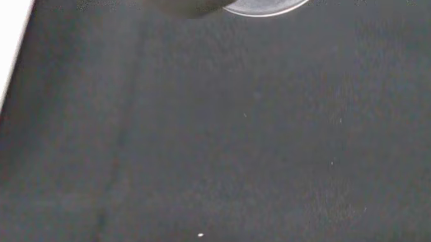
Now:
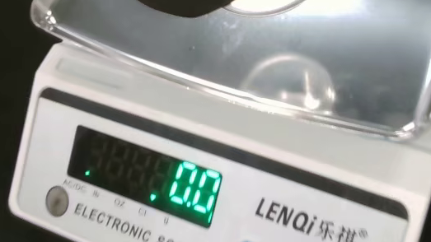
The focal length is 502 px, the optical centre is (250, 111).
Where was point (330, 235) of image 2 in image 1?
out of view
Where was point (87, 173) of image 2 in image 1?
out of view
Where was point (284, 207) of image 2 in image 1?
out of view
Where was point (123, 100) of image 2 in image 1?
out of view
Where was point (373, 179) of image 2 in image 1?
out of view
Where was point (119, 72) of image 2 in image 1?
out of view
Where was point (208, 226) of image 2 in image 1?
out of view
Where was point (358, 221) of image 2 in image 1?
out of view
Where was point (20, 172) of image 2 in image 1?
out of view
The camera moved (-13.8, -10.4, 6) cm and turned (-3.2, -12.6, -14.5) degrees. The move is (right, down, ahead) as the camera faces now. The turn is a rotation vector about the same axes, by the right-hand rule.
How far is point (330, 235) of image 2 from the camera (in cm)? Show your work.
Match in image 1: out of view, so can't triangulate
Depth ≈ 20.1 cm
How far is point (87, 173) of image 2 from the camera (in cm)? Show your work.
Match in image 1: out of view, so can't triangulate
Depth ≈ 23.9 cm
